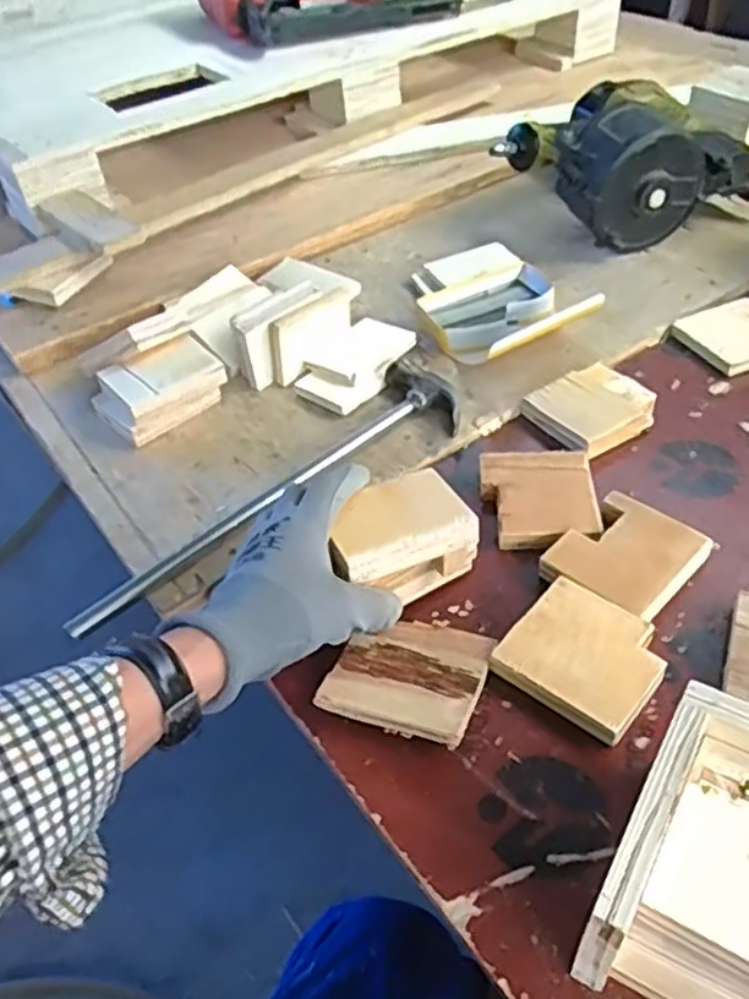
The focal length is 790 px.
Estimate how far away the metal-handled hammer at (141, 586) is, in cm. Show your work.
Edge pixels: (67, 624), (458, 408)
Real size across the view: about 35.2 cm
Apparent size = sqrt((458 - 67)^2 + (624 - 408)^2) = 447 px
Depth = focal length * real size / apparent size = 790 * 35.2 / 447 = 62.2 cm
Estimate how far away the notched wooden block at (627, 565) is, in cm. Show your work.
Edge pixels: (539, 574), (713, 542)
Real size across the view: about 12.6 cm
Apparent size = sqrt((713 - 539)^2 + (574 - 542)^2) = 177 px
Depth = focal length * real size / apparent size = 790 * 12.6 / 177 = 56.2 cm
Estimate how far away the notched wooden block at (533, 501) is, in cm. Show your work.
Edge pixels: (481, 495), (596, 495)
Real size across the view: about 8.9 cm
Apparent size = 596 - 481 = 115 px
Depth = focal length * real size / apparent size = 790 * 8.9 / 115 = 61.1 cm
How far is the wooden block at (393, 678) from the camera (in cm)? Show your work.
Edge pixels: (338, 658), (479, 696)
Real size across the view: about 9.3 cm
Apparent size = sqrt((479 - 338)^2 + (696 - 658)^2) = 146 px
Depth = focal length * real size / apparent size = 790 * 9.3 / 146 = 50.3 cm
